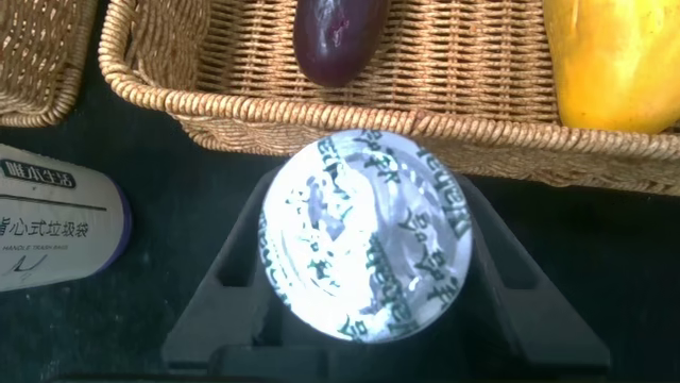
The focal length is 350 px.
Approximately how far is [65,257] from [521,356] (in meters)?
0.191

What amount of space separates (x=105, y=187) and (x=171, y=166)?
0.035 meters

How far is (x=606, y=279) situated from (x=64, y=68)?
327 mm

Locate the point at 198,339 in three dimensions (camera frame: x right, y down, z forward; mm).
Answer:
(-31, 32, 77)

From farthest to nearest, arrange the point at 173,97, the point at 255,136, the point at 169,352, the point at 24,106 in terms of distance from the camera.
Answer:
the point at 24,106
the point at 255,136
the point at 173,97
the point at 169,352

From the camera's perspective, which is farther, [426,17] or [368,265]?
[426,17]

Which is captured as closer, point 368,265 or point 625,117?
point 368,265

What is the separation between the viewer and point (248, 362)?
0.070m

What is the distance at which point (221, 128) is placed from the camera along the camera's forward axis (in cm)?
16.8

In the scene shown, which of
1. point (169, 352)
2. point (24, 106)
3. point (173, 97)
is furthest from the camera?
point (24, 106)

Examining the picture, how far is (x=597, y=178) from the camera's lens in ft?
0.550

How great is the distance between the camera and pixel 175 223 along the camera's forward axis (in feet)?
0.653

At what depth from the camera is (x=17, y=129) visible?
0.218 m

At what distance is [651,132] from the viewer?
0.474 ft

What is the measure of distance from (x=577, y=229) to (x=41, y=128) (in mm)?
321

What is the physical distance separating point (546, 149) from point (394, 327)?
91 mm

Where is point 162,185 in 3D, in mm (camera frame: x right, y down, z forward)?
(-104, -6, 203)

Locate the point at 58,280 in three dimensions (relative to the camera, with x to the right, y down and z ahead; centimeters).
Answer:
(-14.2, 4.3, 17.4)

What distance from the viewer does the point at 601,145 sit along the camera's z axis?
4.74 inches

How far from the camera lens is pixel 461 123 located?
12.5 cm

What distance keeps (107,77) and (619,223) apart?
251 millimetres

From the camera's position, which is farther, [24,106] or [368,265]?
[24,106]

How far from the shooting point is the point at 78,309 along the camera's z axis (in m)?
0.197
